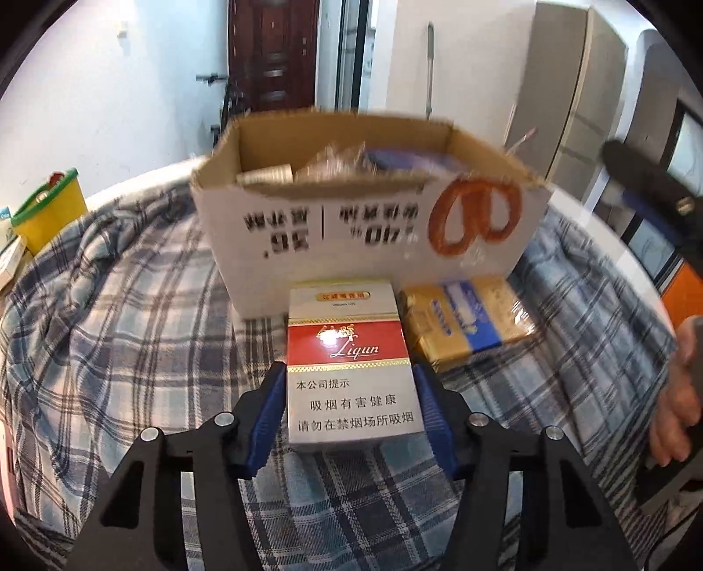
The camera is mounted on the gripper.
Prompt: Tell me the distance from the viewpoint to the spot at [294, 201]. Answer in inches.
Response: 4.3 in

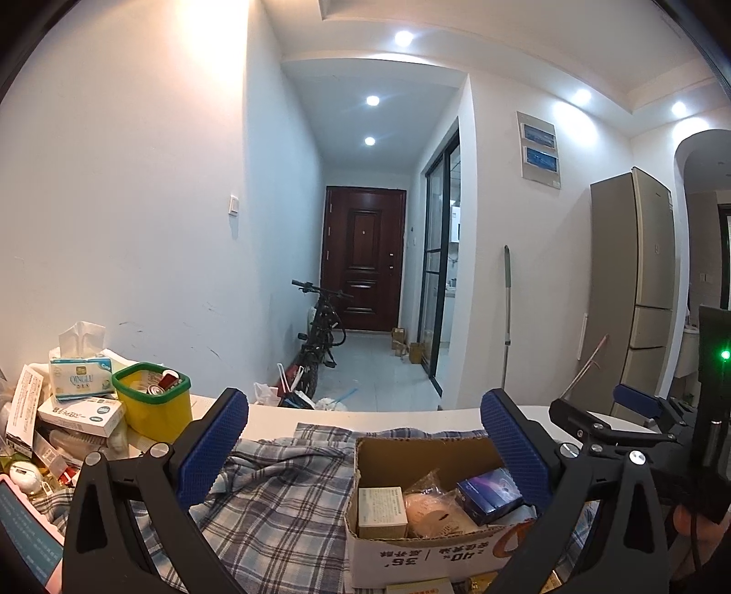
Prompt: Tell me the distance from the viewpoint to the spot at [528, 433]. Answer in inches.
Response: 2.9 in

